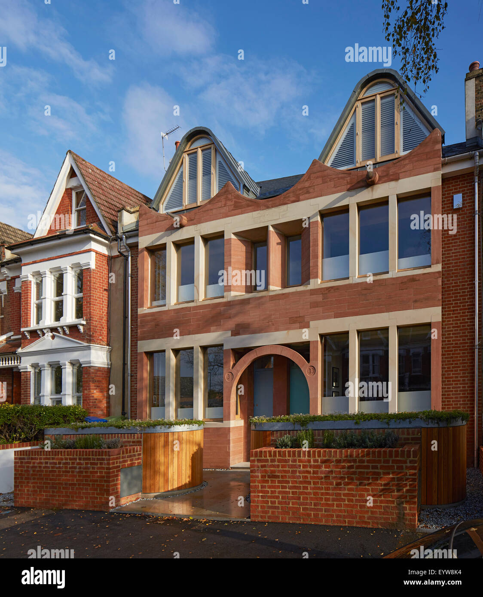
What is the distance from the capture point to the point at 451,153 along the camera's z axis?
42.7 ft

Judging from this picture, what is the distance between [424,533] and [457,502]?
1.68 metres

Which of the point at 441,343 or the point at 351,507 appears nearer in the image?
the point at 351,507

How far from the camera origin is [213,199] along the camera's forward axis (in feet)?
54.3

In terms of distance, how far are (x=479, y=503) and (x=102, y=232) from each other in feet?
48.1

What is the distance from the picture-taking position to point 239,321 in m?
15.4

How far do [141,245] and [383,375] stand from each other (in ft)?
29.6

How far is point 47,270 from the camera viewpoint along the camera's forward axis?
19906mm

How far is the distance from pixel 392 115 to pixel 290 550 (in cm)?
1155

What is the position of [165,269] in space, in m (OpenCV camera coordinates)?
(-2.49, -0.94, 17.77)

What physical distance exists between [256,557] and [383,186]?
32.1ft

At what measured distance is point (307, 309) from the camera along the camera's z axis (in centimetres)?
1430

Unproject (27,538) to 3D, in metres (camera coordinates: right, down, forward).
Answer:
(-3.18, 3.57, 8.04)

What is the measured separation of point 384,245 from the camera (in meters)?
13.5

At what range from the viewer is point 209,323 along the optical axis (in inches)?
628

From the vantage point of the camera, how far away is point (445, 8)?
23.3ft

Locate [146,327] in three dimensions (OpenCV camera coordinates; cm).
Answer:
(-305, 92, 1741)

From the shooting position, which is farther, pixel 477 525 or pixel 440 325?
pixel 440 325

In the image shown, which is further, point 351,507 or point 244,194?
point 244,194

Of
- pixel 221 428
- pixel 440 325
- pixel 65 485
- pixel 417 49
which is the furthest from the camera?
pixel 221 428

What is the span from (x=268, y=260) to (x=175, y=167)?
5.41 meters

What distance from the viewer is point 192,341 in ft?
53.3

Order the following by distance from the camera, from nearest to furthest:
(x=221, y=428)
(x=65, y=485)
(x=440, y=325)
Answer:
(x=65, y=485)
(x=440, y=325)
(x=221, y=428)
